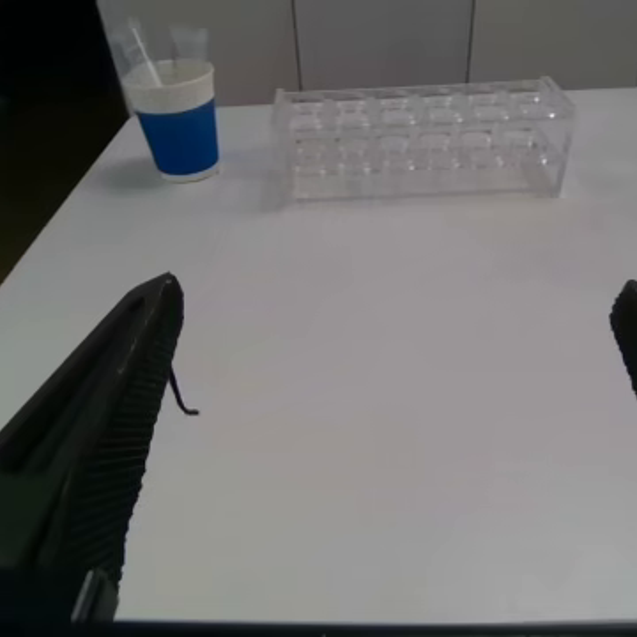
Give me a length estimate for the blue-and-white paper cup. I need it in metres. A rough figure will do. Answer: about 0.10 m
